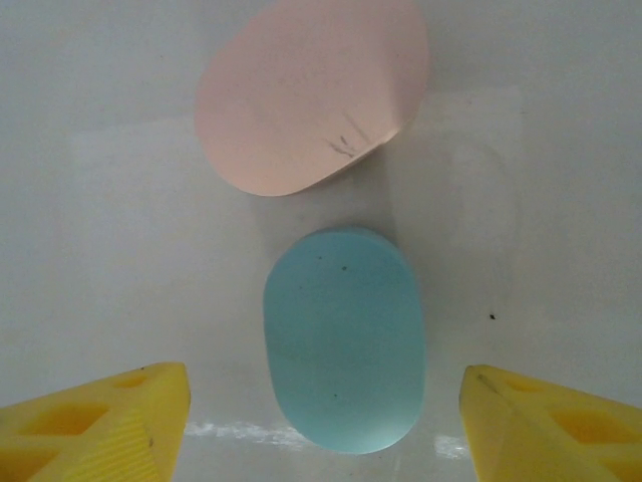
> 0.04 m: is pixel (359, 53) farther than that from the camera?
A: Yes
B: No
A
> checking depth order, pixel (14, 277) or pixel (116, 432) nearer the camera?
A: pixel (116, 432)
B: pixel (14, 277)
A
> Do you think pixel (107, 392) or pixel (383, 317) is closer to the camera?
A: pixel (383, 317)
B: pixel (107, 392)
B
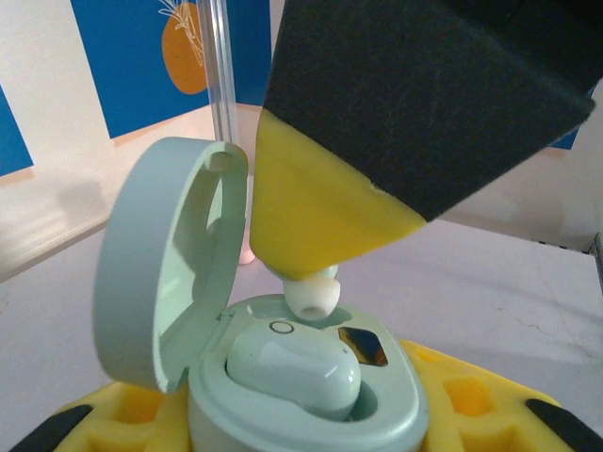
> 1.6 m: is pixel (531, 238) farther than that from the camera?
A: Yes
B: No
B
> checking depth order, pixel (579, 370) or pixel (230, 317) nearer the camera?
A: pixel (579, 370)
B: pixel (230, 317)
B
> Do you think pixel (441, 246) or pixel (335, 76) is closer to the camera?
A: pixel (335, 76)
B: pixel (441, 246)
A
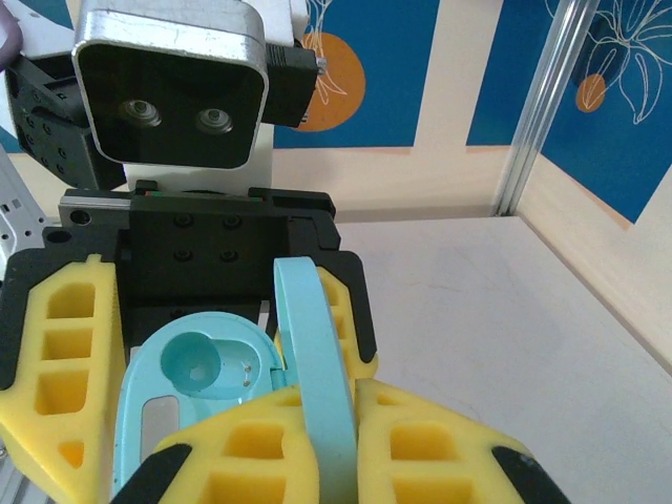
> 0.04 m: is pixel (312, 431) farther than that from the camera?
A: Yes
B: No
A
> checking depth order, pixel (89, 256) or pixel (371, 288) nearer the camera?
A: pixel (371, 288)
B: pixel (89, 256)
B
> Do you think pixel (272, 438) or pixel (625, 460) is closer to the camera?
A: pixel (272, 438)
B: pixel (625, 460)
A
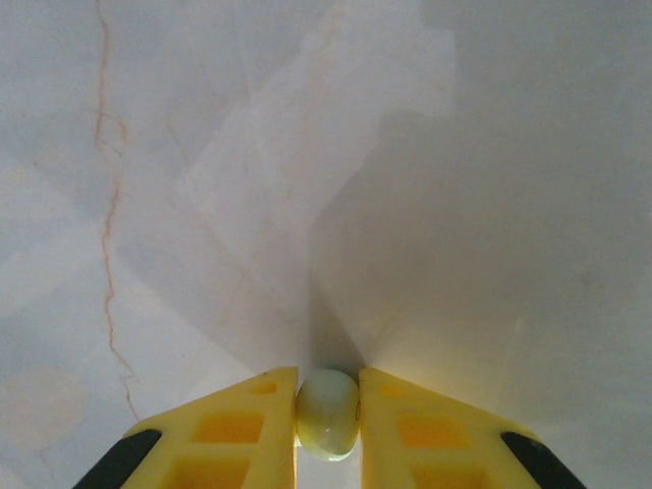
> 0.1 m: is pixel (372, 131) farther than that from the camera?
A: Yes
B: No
B
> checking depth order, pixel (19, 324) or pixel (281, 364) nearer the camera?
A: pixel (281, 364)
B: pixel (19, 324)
A
